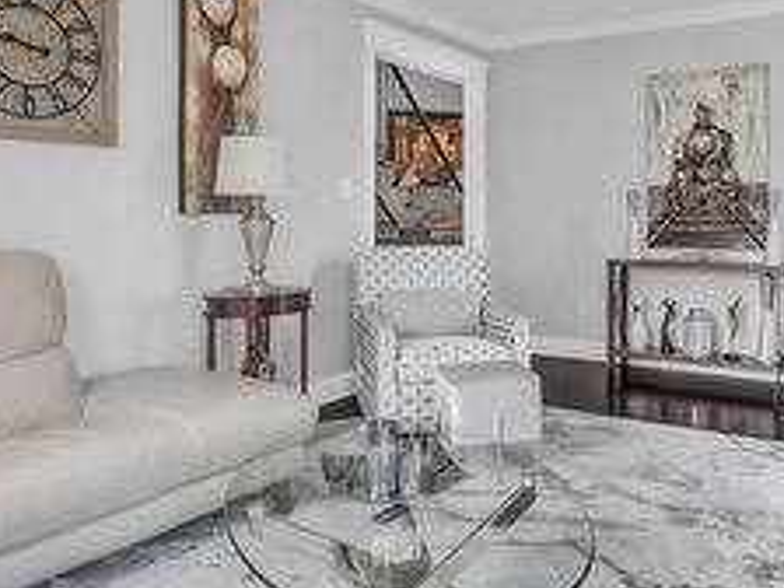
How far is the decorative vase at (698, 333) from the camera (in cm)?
447.7
